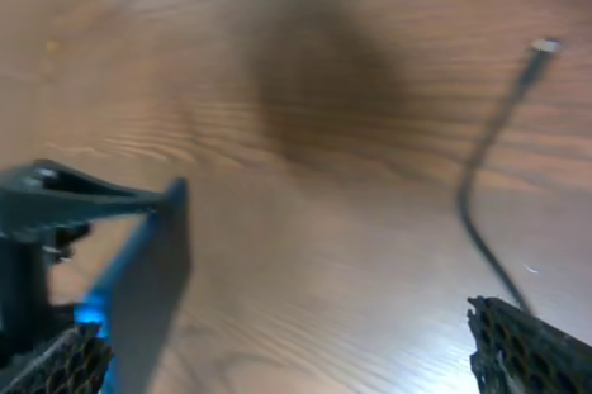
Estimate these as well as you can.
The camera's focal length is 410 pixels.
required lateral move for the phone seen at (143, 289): Left
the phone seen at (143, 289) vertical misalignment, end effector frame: 0.049 m down
